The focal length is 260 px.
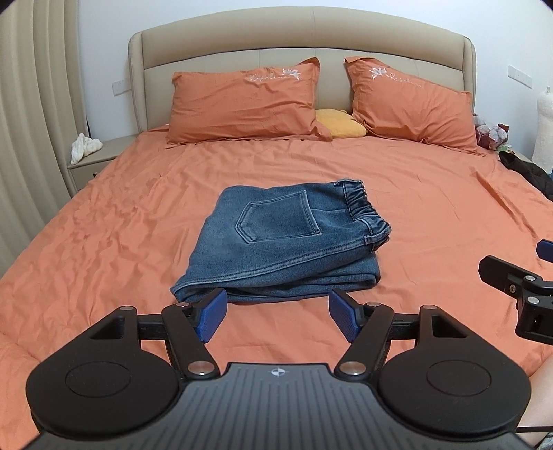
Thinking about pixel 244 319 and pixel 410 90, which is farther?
pixel 410 90

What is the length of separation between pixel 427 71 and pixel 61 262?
65.31 inches

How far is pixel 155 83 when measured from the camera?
103.0 centimetres

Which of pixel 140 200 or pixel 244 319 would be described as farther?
pixel 140 200

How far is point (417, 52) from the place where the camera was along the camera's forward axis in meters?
0.940

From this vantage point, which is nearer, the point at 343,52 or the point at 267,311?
the point at 267,311

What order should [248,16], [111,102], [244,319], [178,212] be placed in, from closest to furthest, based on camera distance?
[244,319]
[178,212]
[248,16]
[111,102]

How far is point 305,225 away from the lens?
0.420 m

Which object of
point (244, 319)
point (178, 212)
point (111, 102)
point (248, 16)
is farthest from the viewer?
point (111, 102)

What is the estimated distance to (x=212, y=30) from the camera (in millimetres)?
912

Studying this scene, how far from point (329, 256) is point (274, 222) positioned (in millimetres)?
122

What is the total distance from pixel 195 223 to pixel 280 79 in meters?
0.718

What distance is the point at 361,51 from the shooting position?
0.977 meters

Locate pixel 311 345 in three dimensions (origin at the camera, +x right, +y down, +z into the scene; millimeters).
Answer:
(43, 151, 315)

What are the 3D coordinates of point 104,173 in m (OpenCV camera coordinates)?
(-0.654, -0.218, 0.783)

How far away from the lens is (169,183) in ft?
2.221

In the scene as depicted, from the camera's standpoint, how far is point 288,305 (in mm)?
371

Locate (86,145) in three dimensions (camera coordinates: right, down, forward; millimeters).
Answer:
(-1073, -481, 1073)

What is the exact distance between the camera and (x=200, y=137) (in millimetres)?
949

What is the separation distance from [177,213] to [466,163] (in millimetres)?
1016

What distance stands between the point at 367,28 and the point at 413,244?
1111mm

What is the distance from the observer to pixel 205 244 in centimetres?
40.4

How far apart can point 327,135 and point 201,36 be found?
2.617 feet
